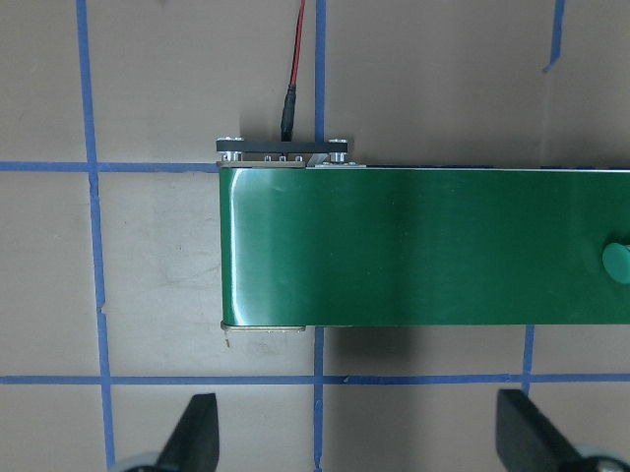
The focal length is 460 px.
**Question:** Quick one: depth of the spot at (66, 30)?
**Answer:** 18.1in

**Question:** What is the depth value of the spot at (330, 347)?
**Answer:** 20.4in

**Question:** Has the spot at (103, 101) got more than 38in of space between it and the camera?
**Answer:** no

**Question:** The spot at (293, 327) or the spot at (37, 448), which one's closer?
**Answer:** the spot at (293, 327)

